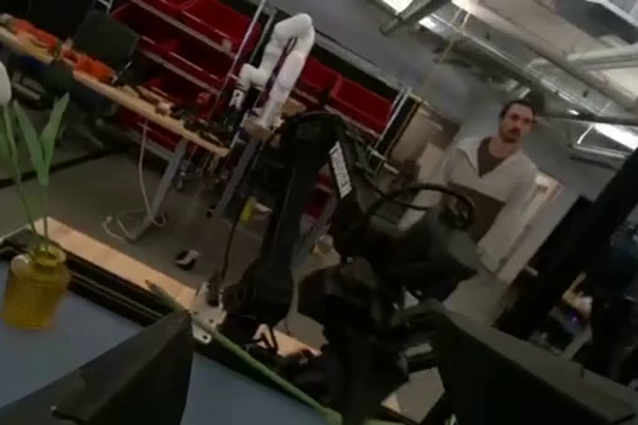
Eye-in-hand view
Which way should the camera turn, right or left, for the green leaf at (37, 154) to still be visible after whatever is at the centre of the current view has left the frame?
left
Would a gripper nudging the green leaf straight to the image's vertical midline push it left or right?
right
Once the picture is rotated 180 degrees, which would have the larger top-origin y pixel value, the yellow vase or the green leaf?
the green leaf
